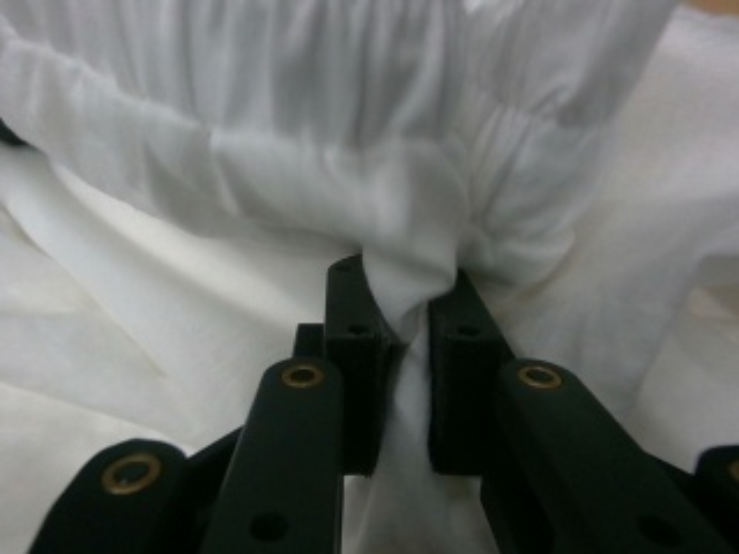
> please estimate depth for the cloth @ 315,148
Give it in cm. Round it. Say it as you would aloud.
nine centimetres
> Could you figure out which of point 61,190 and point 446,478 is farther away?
point 61,190
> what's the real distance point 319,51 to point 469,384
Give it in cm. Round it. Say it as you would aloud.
six centimetres
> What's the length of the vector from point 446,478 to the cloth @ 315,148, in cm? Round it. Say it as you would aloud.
six centimetres
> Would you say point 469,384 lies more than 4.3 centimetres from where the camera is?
yes
